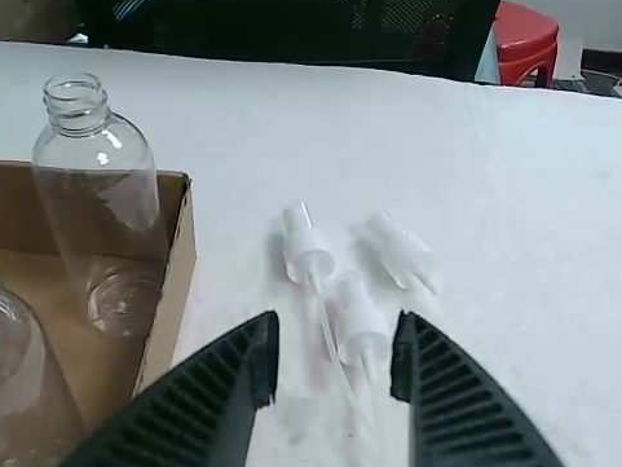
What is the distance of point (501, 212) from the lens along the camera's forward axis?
1.125 feet

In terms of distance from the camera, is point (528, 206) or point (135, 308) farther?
point (528, 206)

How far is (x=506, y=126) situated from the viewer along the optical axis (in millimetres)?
413

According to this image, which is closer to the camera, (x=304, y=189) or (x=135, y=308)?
(x=135, y=308)

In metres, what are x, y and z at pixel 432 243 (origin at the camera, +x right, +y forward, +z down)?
(0.066, 0.319, 0.006)

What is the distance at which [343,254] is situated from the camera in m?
0.309

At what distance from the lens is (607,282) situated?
304 millimetres

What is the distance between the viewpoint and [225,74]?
0.453 m

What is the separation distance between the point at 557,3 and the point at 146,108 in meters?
1.852

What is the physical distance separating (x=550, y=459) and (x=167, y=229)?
20.4cm

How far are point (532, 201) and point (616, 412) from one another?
14.1 centimetres

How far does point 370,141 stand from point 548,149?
0.384 feet

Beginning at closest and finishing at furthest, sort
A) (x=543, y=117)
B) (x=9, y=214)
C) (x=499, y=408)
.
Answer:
(x=499, y=408)
(x=9, y=214)
(x=543, y=117)

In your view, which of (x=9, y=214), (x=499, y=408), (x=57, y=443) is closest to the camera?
(x=499, y=408)

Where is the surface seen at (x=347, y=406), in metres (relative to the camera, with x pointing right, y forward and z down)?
(0.015, 0.240, 0.071)

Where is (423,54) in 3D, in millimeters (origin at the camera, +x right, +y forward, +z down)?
(108, 573, -171)

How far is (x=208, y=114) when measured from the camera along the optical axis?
1.339 feet

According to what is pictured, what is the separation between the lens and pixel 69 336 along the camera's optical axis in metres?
0.256

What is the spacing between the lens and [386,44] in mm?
572

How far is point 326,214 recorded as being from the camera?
33.3cm

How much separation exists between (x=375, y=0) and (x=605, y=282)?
347mm

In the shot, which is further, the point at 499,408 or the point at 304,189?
the point at 304,189

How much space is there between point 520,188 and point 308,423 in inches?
8.21
